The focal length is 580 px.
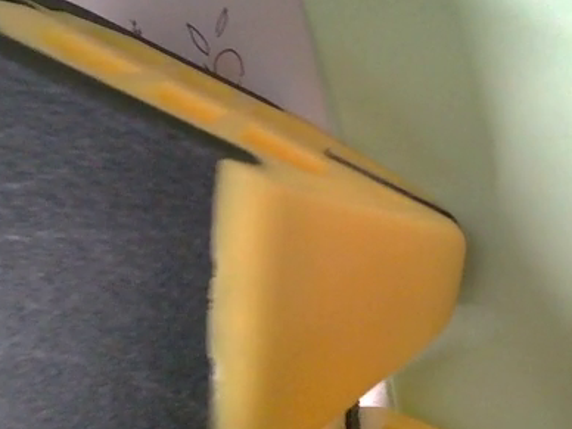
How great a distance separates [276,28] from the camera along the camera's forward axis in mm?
99

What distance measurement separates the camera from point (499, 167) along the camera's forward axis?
75mm

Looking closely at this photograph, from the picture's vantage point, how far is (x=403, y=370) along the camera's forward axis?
0.09 meters

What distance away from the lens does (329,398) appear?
0.210ft

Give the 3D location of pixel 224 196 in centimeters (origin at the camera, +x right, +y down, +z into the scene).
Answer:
(-0.5, -0.2, 5.0)

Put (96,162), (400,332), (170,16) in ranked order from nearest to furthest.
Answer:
(96,162)
(400,332)
(170,16)

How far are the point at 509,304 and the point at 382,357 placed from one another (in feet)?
0.07

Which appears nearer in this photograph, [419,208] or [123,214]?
[123,214]

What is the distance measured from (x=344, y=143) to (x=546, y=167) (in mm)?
32

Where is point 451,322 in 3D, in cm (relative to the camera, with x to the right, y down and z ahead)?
(2.4, 1.6, 8.1)

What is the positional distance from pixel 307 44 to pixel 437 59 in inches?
0.97

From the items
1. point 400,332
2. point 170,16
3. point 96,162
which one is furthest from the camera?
point 170,16

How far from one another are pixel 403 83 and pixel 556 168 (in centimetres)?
2.6

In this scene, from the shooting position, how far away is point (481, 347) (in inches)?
3.12

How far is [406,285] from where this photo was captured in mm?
68

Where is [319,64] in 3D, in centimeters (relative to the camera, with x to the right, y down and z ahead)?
(0.6, -2.4, 9.4)

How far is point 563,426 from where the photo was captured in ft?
0.24

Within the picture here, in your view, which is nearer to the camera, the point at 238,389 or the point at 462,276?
the point at 238,389

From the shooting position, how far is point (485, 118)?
0.247 ft

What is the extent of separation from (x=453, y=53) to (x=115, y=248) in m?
0.05

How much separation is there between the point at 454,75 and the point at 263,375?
0.157ft

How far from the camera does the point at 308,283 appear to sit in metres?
0.06

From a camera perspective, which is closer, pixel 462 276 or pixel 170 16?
pixel 462 276
